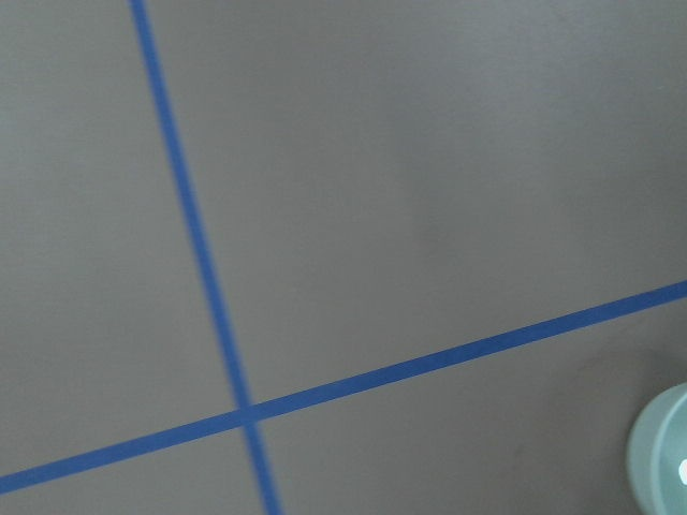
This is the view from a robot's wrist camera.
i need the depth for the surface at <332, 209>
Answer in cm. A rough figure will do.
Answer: That's 34 centimetres.
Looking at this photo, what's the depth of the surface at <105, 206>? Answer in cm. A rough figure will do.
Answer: About 34 centimetres.
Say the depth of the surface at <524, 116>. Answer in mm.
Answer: It's roughly 340 millimetres from the lens.
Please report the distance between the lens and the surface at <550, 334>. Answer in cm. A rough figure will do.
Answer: It's roughly 32 centimetres from the lens.
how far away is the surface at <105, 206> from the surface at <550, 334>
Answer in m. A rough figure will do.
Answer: That's roughly 0.31 metres.
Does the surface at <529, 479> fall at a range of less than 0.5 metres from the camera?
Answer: Yes
